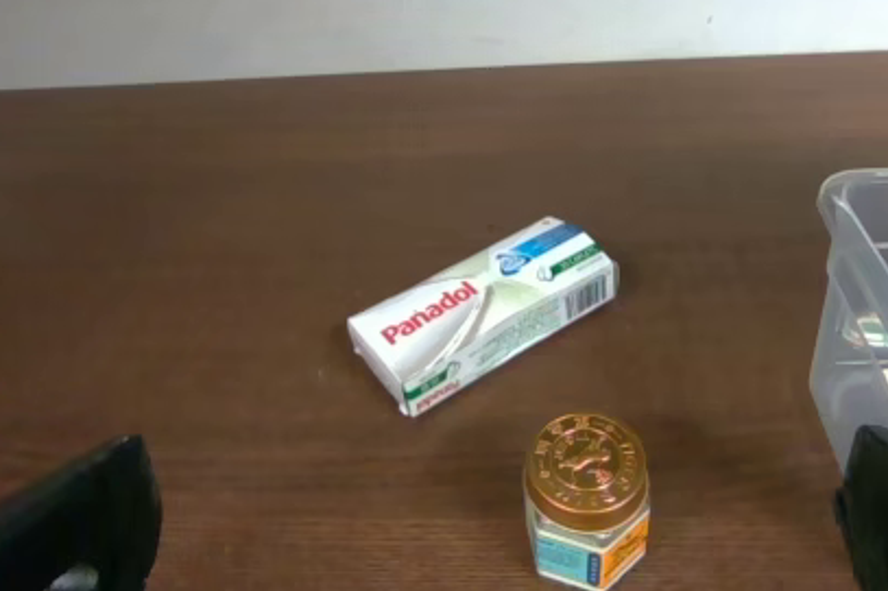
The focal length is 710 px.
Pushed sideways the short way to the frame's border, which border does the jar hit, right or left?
Right
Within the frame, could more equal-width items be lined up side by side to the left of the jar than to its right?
Yes
